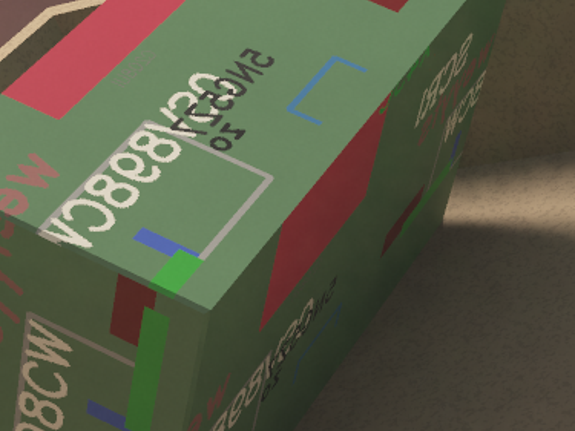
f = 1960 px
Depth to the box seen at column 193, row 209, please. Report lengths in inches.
14.5
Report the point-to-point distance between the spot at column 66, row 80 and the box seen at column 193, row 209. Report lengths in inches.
1.7
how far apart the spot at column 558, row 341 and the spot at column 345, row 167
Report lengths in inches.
3.1
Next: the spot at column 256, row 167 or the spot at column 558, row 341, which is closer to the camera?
spot at column 256, row 167
